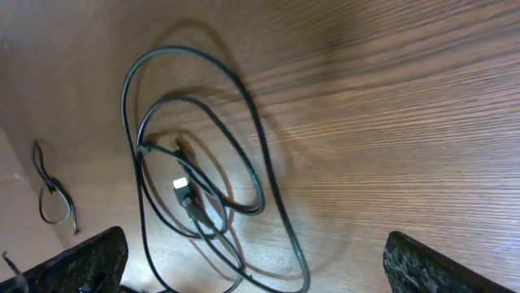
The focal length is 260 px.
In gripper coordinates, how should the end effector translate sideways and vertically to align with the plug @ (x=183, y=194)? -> Left by 3.6 in; down by 4.5 in
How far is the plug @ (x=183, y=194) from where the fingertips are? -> Approx. 9.6 in
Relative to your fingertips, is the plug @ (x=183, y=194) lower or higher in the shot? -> Higher
